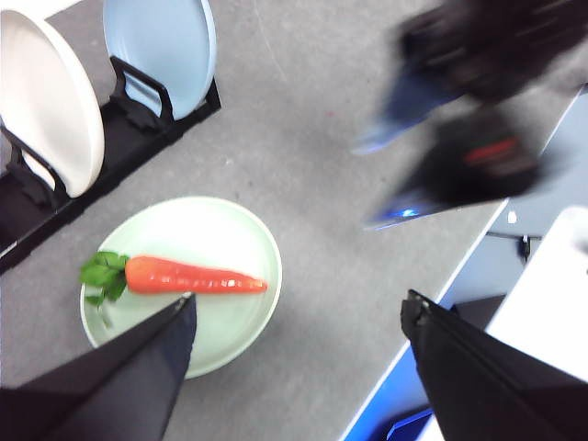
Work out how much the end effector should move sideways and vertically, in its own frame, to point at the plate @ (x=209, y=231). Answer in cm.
It's 10.7 centimetres left and 10.9 centimetres down.
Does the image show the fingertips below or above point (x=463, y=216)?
The fingertips appear below point (x=463, y=216) in the image.
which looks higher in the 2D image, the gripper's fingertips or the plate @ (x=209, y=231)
The plate @ (x=209, y=231) is higher in the 2D image.
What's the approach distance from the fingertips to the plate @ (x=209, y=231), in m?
0.334 metres more.
